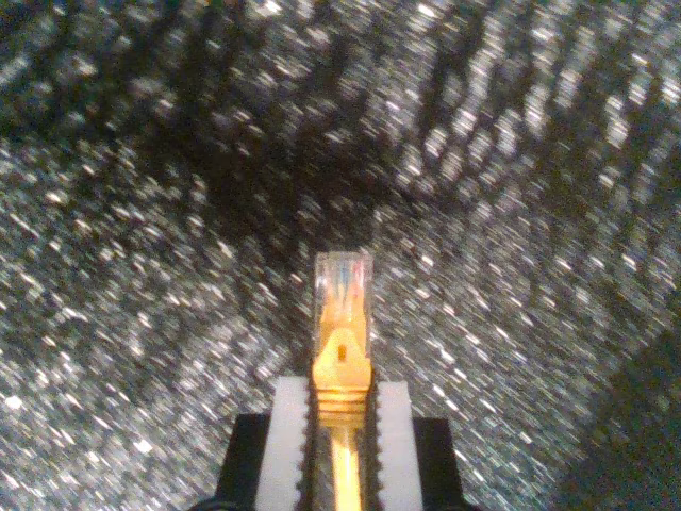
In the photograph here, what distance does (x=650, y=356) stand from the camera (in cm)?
23.9

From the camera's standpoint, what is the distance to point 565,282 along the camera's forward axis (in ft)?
0.689

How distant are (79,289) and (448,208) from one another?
99 mm

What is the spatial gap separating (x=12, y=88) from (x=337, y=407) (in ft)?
0.308

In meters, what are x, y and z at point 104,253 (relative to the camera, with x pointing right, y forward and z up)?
(-0.058, 0.155, 0.000)

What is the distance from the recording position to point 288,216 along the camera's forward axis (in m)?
0.168

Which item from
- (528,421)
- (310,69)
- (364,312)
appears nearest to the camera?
(364,312)

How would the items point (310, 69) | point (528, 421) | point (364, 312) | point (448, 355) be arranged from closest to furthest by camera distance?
point (364, 312), point (310, 69), point (448, 355), point (528, 421)

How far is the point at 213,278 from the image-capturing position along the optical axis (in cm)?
16.7

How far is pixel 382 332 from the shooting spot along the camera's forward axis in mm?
194

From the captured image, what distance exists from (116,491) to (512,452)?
0.134 m

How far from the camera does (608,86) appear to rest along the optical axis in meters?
0.183

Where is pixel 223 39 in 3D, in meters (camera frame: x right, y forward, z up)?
(-0.028, 0.144, 0.047)

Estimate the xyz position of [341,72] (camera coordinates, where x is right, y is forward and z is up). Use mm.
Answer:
(-2, 156, 43)

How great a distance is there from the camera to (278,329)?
18.1 centimetres

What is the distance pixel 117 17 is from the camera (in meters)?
0.136

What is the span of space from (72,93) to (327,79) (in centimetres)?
5.6

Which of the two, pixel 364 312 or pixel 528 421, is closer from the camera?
pixel 364 312

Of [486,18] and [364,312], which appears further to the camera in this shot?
[486,18]

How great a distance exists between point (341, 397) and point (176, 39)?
0.276 ft

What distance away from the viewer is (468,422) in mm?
220

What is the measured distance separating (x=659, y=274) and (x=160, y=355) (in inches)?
6.49

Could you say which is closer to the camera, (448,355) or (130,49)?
(130,49)
